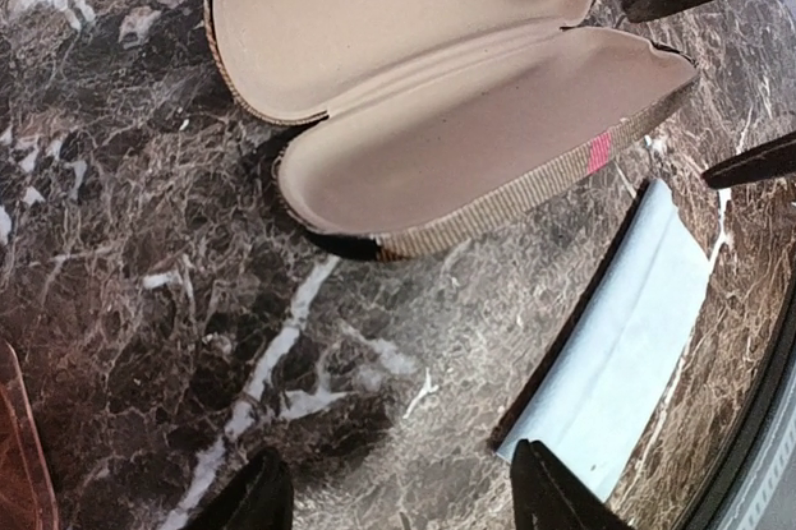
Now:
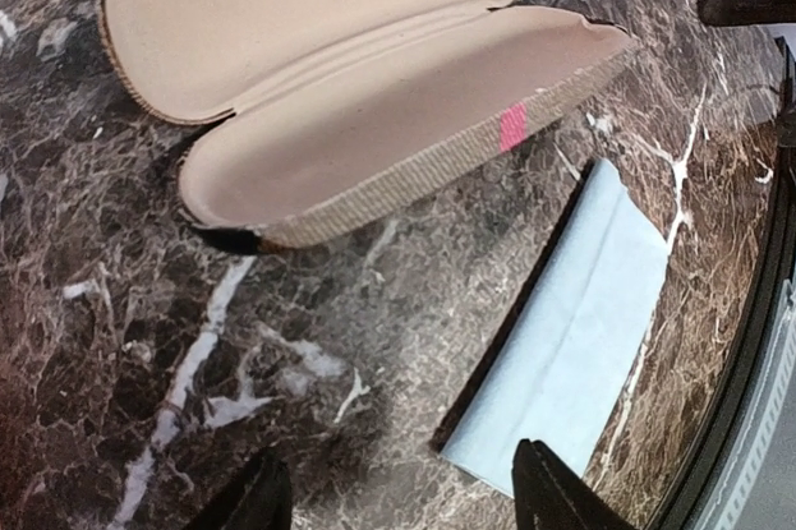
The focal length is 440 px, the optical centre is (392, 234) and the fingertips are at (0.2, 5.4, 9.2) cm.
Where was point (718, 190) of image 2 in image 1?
[758, 213]
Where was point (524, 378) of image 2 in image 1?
[576, 384]
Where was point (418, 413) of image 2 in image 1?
[479, 412]
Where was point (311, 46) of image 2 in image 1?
[399, 55]
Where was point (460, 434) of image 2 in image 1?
[516, 434]
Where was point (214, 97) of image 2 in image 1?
[307, 99]
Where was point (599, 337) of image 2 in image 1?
[644, 349]
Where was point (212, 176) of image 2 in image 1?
[310, 178]
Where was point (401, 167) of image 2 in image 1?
[509, 188]
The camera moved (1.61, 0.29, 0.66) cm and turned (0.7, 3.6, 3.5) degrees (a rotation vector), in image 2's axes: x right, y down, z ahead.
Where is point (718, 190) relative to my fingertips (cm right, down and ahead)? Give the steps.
In image 1: (758, 213)
Lens distortion: too large to triangulate
Depth by eye ~ 22.5 cm
Right of the camera ~ 20.7 cm
Down from the camera ~ -2.8 cm
From the fingertips = (right, down, depth) - fingertips = (20.7, -2.8, 22.5) - (0.2, 5.4, 9.2) = (20.5, -8.2, 13.3) cm
Is that point where the fingertips would close? no
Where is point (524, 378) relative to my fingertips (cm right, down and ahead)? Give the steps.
In image 1: (576, 384)
Lens distortion: too large to triangulate
Depth by eye ~ 14.1 cm
Right of the camera ~ 4.5 cm
Down from the camera ~ 5.0 cm
From the fingertips = (right, down, depth) - fingertips = (4.5, 5.0, 14.1) - (0.2, 5.4, 9.2) = (4.3, -0.4, 4.9) cm
Is that point where the fingertips would close? no
